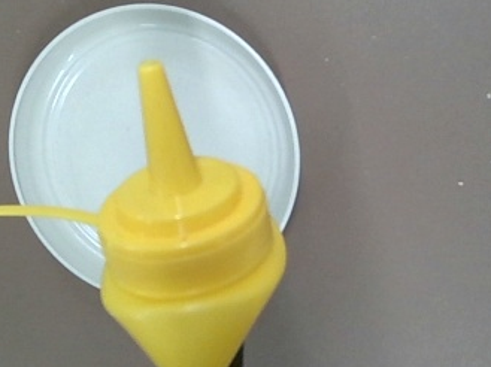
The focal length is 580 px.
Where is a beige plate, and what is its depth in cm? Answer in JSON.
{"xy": [72, 148], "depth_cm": 40.4}
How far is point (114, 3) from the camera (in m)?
0.387
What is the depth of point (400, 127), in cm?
37.5
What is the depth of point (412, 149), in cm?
37.7
